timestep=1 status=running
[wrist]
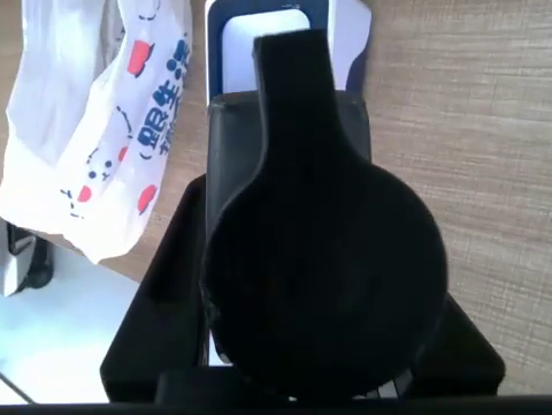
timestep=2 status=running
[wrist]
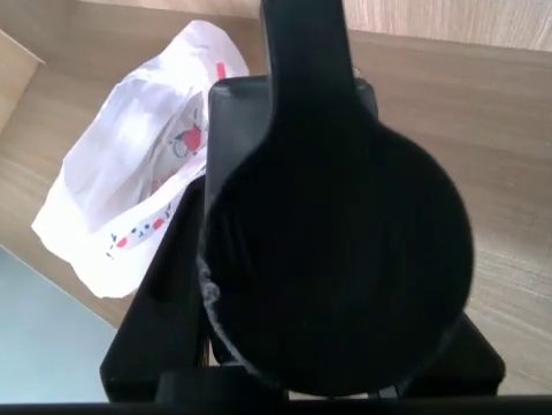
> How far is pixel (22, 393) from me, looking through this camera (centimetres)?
130.2
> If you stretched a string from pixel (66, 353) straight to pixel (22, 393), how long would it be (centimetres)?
22.1
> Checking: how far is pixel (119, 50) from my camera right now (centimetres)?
64.2
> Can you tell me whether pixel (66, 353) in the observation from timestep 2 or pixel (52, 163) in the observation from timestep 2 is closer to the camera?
pixel (52, 163) in the observation from timestep 2
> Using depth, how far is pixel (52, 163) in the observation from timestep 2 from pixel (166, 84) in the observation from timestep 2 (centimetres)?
24.9
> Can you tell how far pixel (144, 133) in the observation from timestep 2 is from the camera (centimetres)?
51.9
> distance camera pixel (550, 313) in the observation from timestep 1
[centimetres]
22.6
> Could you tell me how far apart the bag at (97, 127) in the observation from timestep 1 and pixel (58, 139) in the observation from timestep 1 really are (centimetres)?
17.6
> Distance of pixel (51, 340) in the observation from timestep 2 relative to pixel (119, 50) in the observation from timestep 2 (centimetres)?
120.7
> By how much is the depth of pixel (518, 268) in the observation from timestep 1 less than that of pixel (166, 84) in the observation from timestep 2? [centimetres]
29.2
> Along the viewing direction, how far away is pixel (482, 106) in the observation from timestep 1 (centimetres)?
23.3
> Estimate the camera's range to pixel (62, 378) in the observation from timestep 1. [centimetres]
171.9
